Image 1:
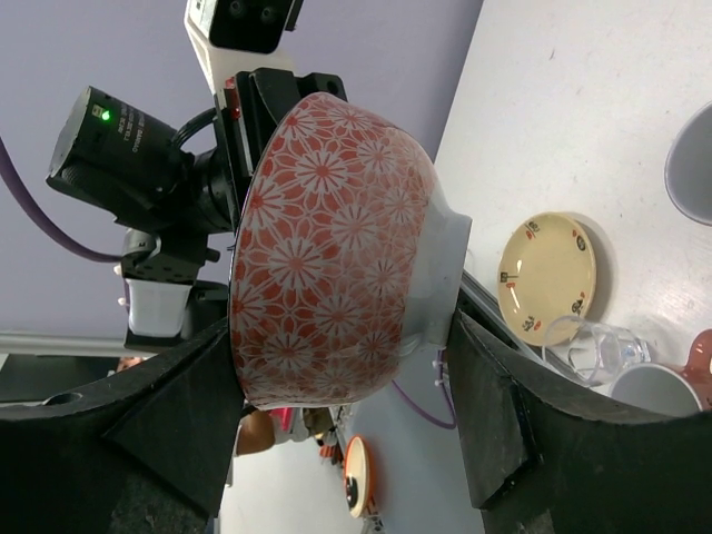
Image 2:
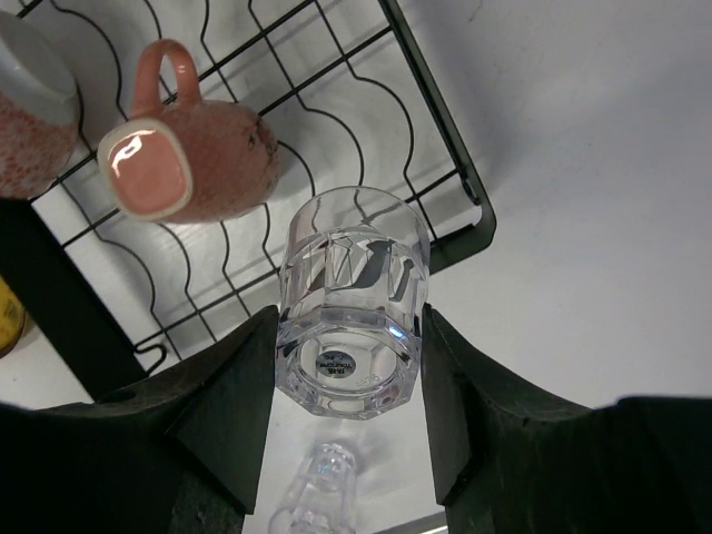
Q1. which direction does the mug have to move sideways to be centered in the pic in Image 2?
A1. Right.

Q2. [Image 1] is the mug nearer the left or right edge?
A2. Right.

